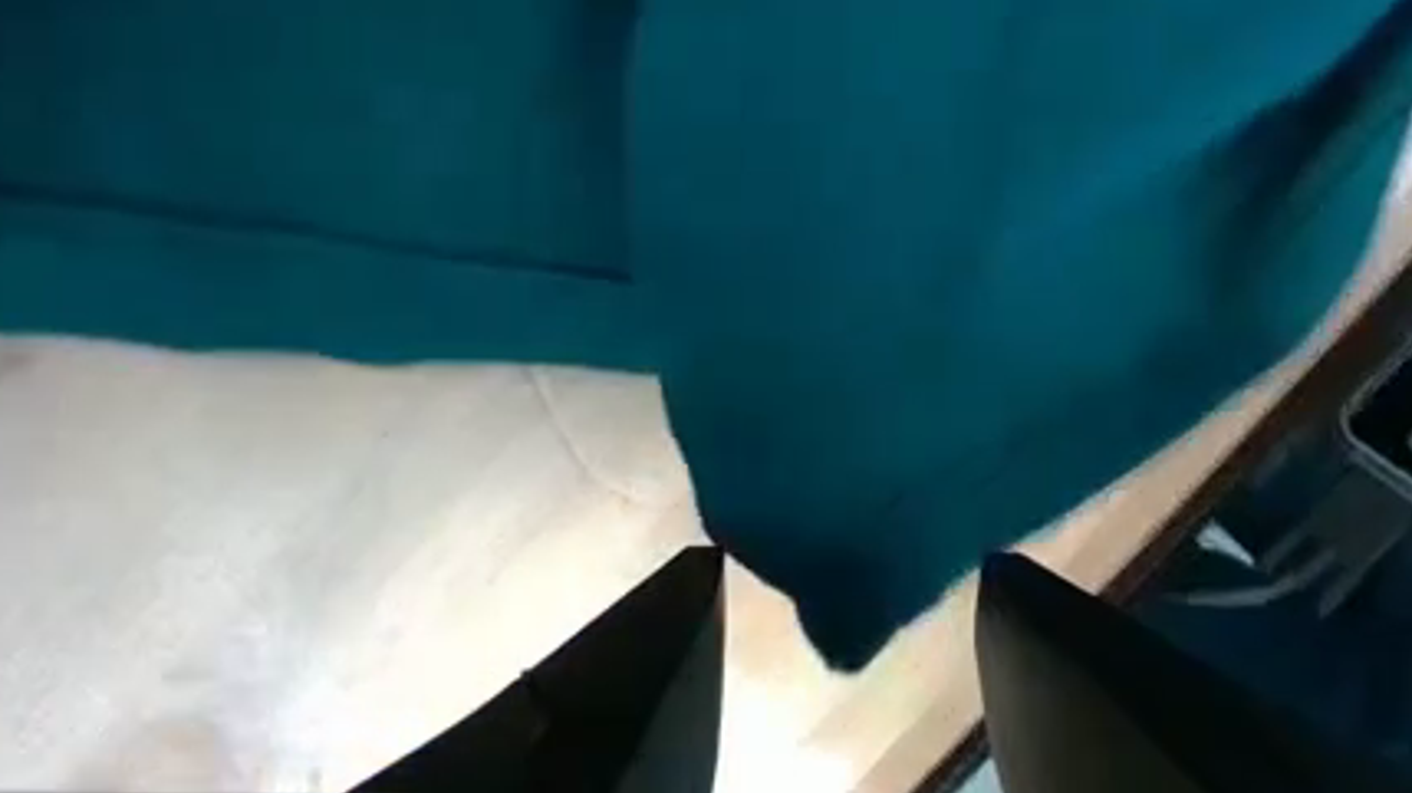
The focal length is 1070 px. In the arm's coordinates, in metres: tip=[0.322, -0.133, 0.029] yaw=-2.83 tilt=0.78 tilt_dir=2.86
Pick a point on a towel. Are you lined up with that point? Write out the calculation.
Towel: pixel (821, 590)
Spot straight below the gripper: (677, 440)
Error right in the picture ≈ 0.010 m
Error up in the picture ≈ -0.022 m
Picture right, in the arm's axes = (cos(yaw), sin(yaw)) = (cos(-2.83), sin(-2.83)) = (-0.952, -0.307)
Picture up, in the arm's axes = (-sin(yaw), cos(yaw)) = (0.307, -0.952)
Move = error right × picture right + error up × picture up = 0.010 × (-0.952, -0.307) + (-0.022) × (0.307, -0.952) = (-0.016, 0.018) m
Target = tip + move = (0.322, -0.133) + (-0.016, 0.018) = (0.306, -0.115) m
Length of the move = √((-0.016)² + 0.018²) = 0.024 m
Lined up (within 0.02 m)? 0.024 ≥ 0.02, so no
